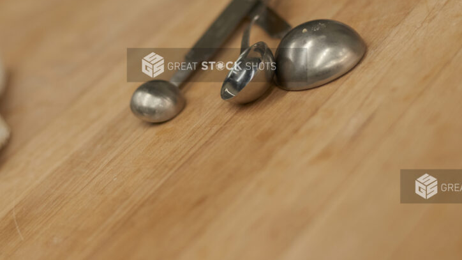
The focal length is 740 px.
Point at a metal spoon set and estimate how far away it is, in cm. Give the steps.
Location: (258, 61)
Edges: (134, 92), (355, 30)
Size in pixels = √((355 - 134)² + (92 - 30)²) = 230 px
Physical size ≈ 10.3 cm
Depth = focal length × physical size / size in pixels = 740 × 10.3 / 230 = 33.1 cm
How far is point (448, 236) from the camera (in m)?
0.261
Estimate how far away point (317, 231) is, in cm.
27.4
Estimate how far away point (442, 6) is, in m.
0.341
